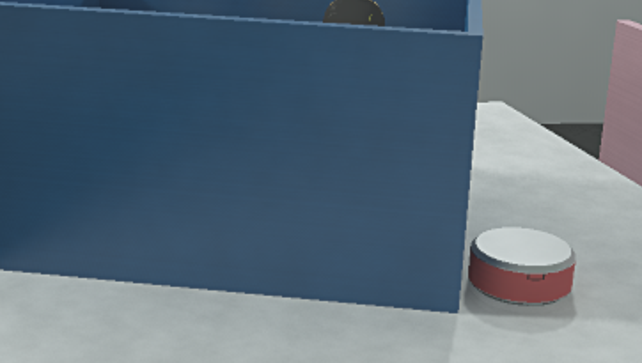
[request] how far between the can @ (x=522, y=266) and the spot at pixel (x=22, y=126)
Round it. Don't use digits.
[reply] Forty centimetres
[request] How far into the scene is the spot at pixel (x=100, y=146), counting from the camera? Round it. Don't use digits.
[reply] Eighty-one centimetres
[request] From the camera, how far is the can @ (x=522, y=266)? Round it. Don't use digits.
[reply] Eighty-two centimetres
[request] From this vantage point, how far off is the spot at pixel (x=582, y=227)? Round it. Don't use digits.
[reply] Ninety-nine centimetres
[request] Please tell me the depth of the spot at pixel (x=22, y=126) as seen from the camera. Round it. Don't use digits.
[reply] Eighty-one centimetres
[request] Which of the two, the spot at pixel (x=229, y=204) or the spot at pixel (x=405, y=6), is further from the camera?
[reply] The spot at pixel (x=405, y=6)
